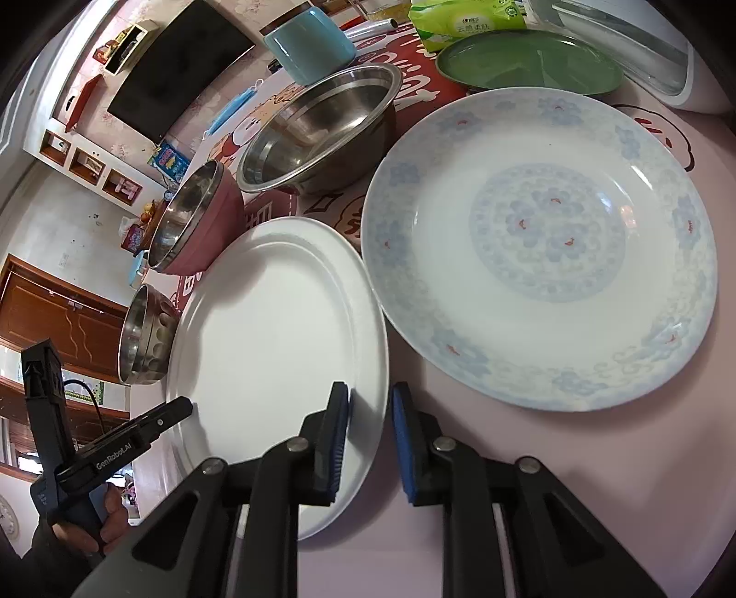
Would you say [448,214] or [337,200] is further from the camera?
[337,200]

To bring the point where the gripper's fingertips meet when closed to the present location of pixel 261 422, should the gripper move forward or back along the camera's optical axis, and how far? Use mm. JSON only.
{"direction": "forward", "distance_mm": 33}

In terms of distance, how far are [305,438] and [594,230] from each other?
15.6 centimetres

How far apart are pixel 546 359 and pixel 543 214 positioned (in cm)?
7.3

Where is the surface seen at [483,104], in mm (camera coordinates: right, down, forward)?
(71, -132, 127)

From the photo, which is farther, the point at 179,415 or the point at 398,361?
the point at 179,415

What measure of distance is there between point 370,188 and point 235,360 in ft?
0.50

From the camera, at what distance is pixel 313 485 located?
65mm

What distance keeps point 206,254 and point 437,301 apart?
20.1cm

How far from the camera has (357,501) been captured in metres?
0.12

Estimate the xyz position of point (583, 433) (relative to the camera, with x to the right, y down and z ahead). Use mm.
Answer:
(91, 50, 86)

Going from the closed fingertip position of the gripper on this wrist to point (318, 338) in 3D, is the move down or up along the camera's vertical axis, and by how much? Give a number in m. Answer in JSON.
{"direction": "up", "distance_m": 0.024}

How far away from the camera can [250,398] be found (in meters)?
0.17

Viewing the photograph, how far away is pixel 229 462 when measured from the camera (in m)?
0.16

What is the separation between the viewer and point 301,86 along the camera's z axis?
354mm

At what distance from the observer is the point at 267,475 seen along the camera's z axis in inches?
2.45

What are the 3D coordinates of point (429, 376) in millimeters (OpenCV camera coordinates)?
(28, 28, 129)

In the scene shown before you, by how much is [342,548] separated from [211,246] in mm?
244

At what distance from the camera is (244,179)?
18.4cm

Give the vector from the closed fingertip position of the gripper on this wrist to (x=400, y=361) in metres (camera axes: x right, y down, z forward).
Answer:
(0.014, -0.015, 0.008)

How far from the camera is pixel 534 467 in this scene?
6.3 cm

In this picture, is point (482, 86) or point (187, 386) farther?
point (187, 386)

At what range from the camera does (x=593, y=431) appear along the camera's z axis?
0.276 ft

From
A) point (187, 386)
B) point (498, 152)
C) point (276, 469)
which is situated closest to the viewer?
point (276, 469)

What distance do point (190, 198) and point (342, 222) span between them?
191mm

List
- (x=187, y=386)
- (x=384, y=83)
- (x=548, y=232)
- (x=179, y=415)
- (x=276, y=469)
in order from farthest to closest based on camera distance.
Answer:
(x=187, y=386) > (x=179, y=415) > (x=384, y=83) > (x=548, y=232) > (x=276, y=469)

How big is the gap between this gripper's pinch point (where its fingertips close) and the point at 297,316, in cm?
7.4
